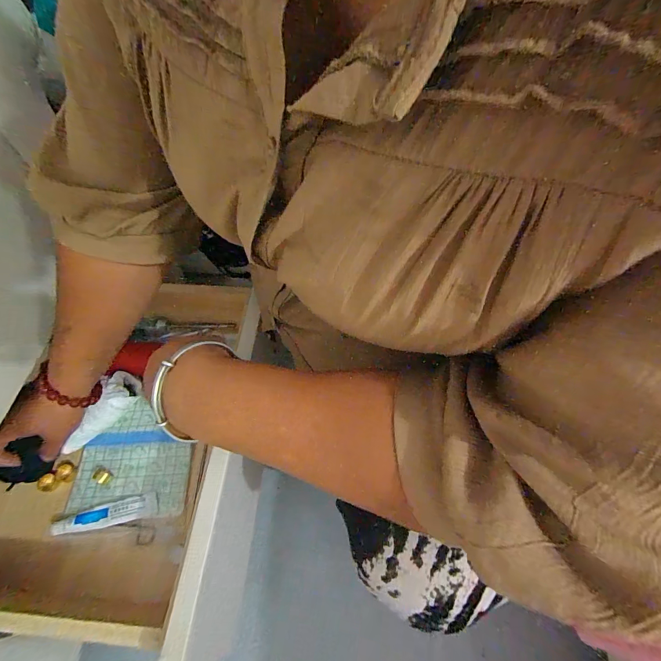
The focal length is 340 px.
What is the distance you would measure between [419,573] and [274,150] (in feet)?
0.723

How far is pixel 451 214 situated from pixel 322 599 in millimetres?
562

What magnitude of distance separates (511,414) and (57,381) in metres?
0.395

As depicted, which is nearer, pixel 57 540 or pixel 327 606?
pixel 57 540

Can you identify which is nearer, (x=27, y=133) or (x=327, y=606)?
(x=27, y=133)

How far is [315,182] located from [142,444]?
0.410m

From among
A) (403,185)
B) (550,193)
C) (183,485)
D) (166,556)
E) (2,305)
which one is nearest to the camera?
(550,193)

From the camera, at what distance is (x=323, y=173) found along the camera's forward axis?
12.6cm

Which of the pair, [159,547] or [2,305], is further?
[159,547]

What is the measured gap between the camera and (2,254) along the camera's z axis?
313 millimetres

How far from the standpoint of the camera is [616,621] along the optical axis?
0.103m

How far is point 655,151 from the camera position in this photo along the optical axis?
6.5cm

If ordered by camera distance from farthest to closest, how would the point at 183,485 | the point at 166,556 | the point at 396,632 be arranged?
the point at 396,632
the point at 183,485
the point at 166,556

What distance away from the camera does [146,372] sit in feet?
1.485

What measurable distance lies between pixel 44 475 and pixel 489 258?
522 mm

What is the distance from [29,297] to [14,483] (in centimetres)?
22.3

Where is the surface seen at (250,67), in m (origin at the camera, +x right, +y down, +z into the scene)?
(-0.031, -0.100, 0.128)

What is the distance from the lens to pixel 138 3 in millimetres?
150

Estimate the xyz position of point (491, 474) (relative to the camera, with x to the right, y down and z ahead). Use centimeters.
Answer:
(6.2, 5.6, 13.0)

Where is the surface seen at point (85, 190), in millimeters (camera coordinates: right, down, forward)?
(-173, -99, 238)

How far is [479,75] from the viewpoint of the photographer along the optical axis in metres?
0.082

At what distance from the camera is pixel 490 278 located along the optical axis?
0.103m

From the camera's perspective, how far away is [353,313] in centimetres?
14.6
